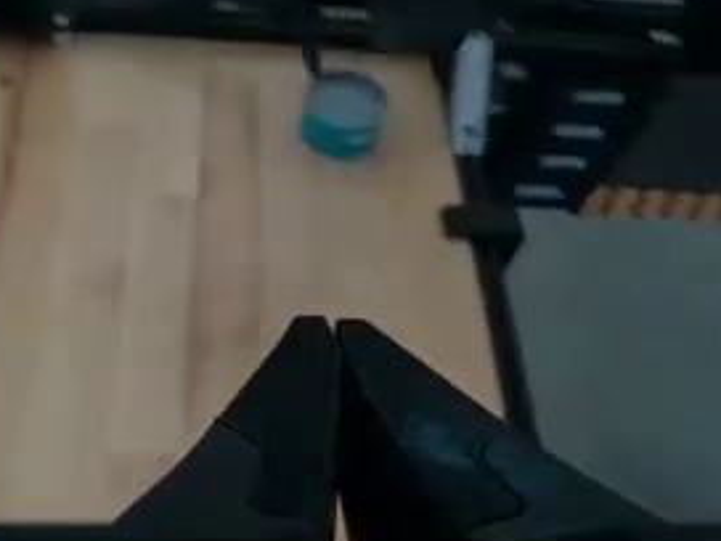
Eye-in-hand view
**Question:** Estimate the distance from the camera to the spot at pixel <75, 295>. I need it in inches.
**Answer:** 21.5

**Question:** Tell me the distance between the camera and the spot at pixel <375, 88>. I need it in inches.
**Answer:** 26.4

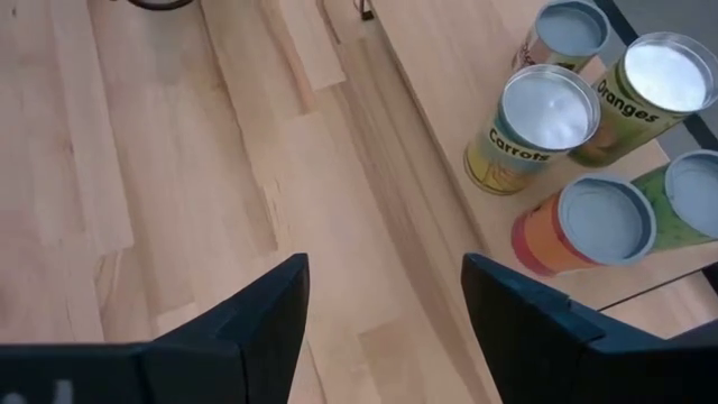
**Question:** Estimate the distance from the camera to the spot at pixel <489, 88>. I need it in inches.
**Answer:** 14.8

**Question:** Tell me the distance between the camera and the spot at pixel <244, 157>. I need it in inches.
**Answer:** 16.0

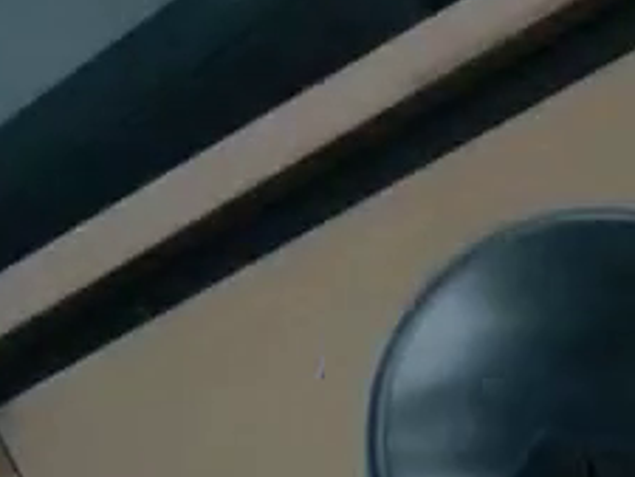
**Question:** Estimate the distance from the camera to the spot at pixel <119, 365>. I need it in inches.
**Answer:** 9.8

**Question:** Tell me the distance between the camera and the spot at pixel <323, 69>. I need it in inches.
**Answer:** 25.8

